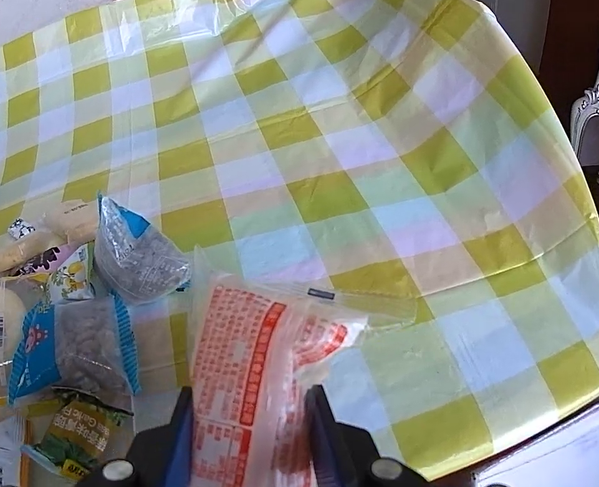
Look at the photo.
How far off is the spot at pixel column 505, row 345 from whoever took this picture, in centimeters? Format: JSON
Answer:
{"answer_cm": 22.2}
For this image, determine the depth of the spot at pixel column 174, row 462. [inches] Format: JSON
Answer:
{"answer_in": 2.8}
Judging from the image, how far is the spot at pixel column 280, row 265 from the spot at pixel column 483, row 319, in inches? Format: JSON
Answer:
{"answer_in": 5.8}
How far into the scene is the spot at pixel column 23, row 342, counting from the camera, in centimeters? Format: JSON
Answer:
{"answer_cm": 18.5}
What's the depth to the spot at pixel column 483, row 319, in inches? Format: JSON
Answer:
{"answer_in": 9.3}
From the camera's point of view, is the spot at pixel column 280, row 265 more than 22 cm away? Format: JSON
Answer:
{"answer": true}
